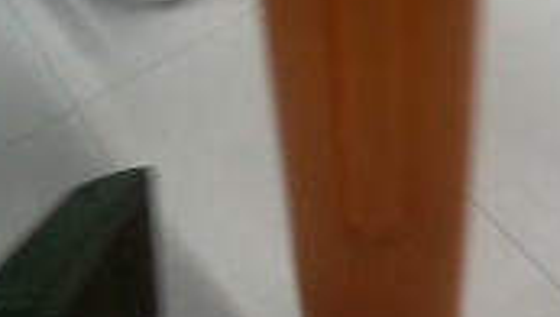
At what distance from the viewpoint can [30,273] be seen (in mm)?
76

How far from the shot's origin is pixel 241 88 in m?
0.278

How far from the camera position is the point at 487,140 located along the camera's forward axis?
0.244 meters

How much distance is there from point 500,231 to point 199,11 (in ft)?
0.527

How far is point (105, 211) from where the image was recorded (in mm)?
91

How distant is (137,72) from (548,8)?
0.549ft

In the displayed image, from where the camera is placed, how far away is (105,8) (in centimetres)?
31.9

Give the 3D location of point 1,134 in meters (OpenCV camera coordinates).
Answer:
(-0.109, -0.009, 0.286)

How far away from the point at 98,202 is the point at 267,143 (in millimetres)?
168

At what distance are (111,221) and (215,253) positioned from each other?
0.497 feet

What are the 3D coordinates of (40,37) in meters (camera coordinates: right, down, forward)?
(-0.103, -0.053, 0.315)

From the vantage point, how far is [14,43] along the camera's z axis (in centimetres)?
31.5

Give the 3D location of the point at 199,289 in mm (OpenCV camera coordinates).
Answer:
(-26, 43, 231)

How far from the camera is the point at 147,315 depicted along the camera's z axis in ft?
0.320

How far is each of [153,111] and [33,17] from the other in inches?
3.44

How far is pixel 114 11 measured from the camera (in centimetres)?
31.7

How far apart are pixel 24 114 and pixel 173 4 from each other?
0.078 meters

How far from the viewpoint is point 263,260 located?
9.16 inches
